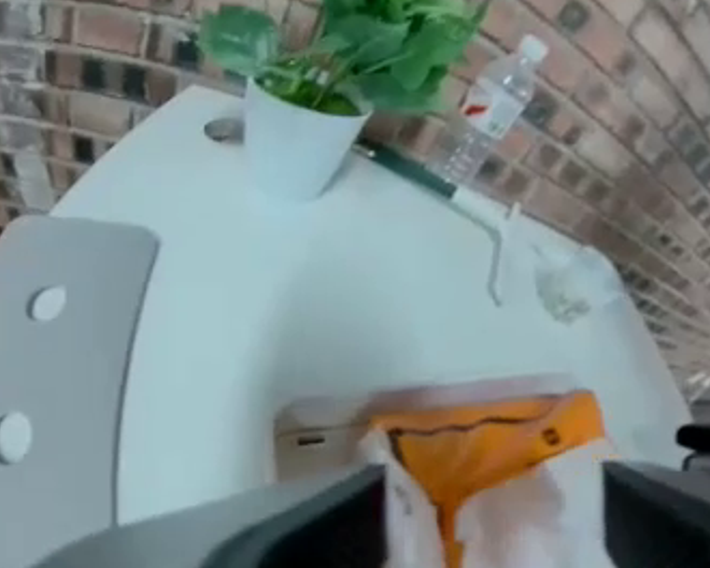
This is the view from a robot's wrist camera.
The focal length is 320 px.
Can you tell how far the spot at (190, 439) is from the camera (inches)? About 6.9 inches.
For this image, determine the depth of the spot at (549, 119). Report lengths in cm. About 38.6 centimetres.
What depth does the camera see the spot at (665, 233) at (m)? About 0.482 metres.
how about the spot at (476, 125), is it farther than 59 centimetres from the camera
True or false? False.
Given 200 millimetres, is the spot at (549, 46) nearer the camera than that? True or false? False.
